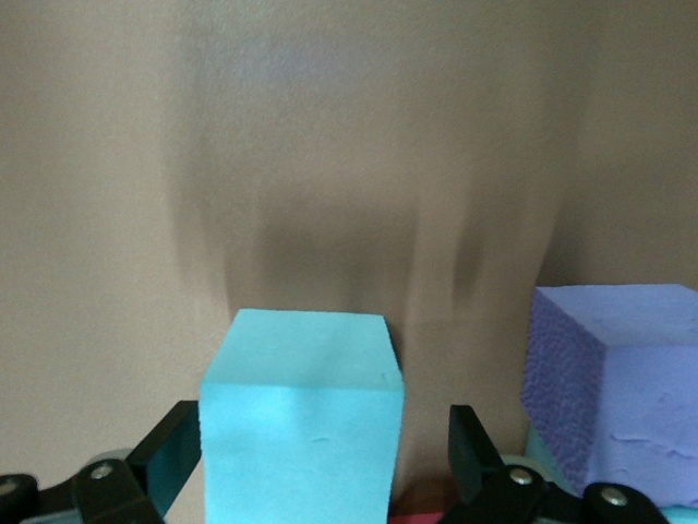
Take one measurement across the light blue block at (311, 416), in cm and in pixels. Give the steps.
Real span ~ 5.9 cm
Edges: (200, 416), (400, 416)
Span in the image = 400 - 200 = 200 px
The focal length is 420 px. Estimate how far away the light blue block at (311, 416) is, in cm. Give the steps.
Distance = focal length * real span / span in the image = 420 * 5.9 / 200 = 12.4 cm
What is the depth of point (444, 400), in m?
0.191
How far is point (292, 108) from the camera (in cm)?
15.4
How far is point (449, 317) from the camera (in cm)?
18.0
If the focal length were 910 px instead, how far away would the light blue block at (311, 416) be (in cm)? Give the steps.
Distance = focal length * real span / span in the image = 910 * 5.9 / 200 = 26.8 cm
